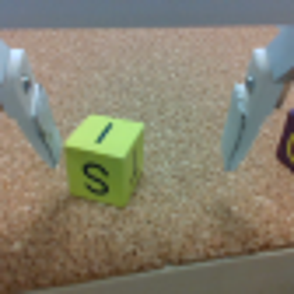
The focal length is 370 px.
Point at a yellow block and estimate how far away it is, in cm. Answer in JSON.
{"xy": [103, 159], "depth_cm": 18.8}
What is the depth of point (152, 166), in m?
0.235
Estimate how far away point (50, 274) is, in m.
0.170
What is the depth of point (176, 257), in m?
0.180
